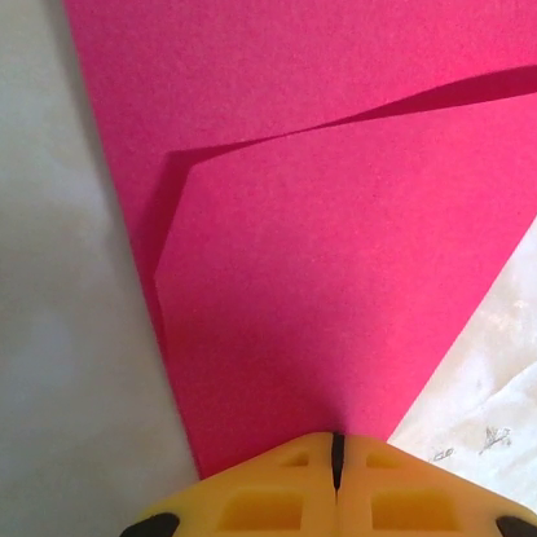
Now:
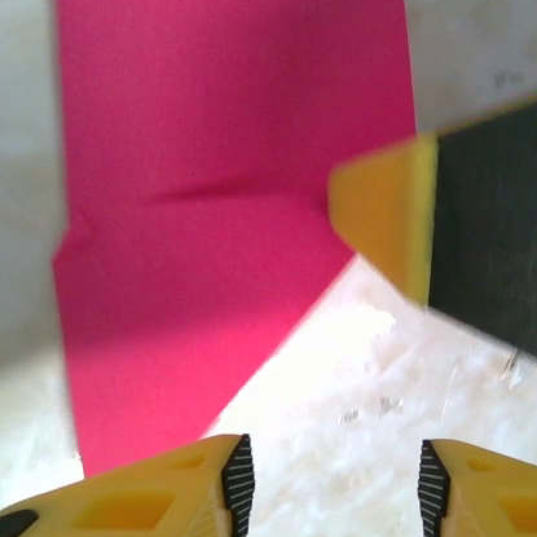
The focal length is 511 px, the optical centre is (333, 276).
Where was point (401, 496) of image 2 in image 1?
out of view
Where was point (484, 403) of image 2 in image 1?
out of view
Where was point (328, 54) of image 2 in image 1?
out of view
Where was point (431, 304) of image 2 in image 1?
moved
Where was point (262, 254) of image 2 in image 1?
[354, 190]
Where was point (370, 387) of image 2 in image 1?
[477, 413]
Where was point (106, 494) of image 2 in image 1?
on the gripper
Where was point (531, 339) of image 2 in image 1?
moved
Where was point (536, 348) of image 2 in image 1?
moved
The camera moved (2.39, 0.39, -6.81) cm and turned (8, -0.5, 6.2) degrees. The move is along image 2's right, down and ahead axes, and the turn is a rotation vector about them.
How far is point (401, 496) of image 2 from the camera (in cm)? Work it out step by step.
Match in image 1: out of view, so can't triangulate
Depth by eye ~ 18.9 cm
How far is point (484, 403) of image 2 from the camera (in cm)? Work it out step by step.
Match in image 1: out of view, so can't triangulate
Depth by eye ~ 20.4 cm
